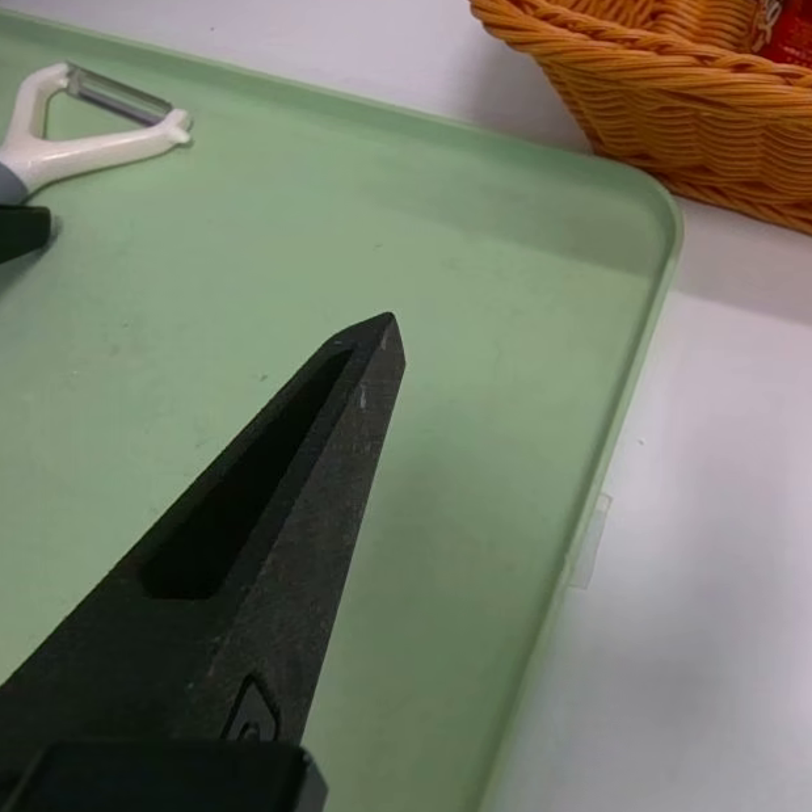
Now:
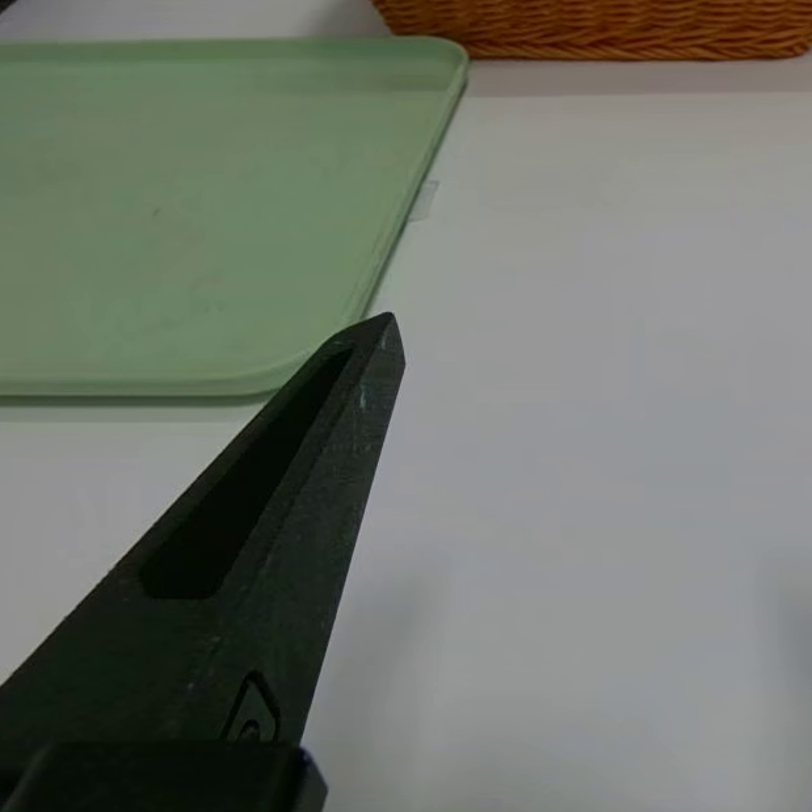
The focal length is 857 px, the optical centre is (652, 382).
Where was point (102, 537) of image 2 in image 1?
out of view
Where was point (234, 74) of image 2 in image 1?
[369, 183]
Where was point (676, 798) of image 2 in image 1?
out of view
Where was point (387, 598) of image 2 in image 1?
out of view
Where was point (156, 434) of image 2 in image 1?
out of view
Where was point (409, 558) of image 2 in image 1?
out of view
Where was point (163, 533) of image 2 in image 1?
on the gripper
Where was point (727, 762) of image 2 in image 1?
out of view
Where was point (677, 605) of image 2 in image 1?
out of view
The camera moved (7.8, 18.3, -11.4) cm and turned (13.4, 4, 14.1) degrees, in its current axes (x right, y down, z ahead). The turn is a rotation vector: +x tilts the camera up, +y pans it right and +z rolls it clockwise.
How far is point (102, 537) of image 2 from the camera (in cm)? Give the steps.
Same point in image 1: out of view, so can't triangulate
Estimated depth ≈ 21.7 cm
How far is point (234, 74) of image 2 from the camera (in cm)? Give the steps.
Same point in image 1: (369, 183)
Lens distortion: small
Corrected for the turn = (369, 183) rotated by (-13.4, -4, -14.1) degrees = (291, 465)
Shift in y = 465 - 74 = 391 px
Pixels from centre = 465 - 382 = 83 px
Depth = (focal length * move down - pixels from centre * move ahead) / shift = (857 * 18.3 - 83 * (-11.4)) / 391 = (15683.1 - (-946.2)) / 391 = 16629.3 / 391 = 42.5 cm
